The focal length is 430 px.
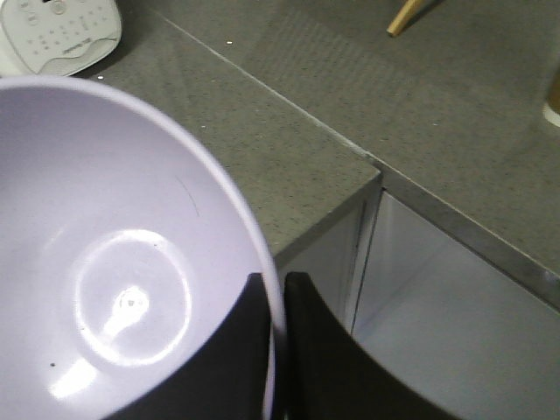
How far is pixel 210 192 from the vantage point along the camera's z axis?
0.143 metres

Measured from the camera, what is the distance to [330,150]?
542 mm

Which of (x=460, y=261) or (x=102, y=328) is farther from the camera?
(x=460, y=261)

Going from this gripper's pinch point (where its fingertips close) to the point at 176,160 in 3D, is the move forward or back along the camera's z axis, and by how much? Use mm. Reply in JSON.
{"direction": "forward", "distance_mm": 22}

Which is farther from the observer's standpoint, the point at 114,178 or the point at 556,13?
the point at 556,13

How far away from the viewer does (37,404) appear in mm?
156

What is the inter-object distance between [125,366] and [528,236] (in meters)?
0.414

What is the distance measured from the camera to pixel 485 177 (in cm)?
49.3

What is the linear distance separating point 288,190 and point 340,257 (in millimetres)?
152

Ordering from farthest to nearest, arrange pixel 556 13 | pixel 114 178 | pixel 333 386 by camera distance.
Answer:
pixel 556 13, pixel 114 178, pixel 333 386

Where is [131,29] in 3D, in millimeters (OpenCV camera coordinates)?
(-253, -291, 759)

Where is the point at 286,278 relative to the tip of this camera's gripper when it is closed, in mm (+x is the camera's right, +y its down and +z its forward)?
(2, -9, -9)

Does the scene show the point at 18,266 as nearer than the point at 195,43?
Yes

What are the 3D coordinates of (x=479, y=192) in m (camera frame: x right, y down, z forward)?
(0.222, -0.006, 0.480)

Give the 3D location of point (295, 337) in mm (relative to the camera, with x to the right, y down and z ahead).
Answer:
(3, 28, 88)

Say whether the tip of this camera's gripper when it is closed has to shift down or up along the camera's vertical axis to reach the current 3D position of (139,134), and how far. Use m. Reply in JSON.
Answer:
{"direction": "up", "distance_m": 0.050}

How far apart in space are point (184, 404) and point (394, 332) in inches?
31.33

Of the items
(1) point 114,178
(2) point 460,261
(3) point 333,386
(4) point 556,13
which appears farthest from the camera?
(4) point 556,13

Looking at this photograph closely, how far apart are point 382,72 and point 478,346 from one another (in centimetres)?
40.5

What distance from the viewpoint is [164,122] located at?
4.85 inches

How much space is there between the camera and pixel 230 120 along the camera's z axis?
59.5 centimetres

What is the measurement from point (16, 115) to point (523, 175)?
50.3 centimetres

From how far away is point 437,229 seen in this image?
0.516 metres

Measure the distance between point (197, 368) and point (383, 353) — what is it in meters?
0.894

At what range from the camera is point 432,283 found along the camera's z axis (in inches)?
23.33

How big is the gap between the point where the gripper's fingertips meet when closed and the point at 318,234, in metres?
0.374

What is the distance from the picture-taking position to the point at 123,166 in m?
0.151
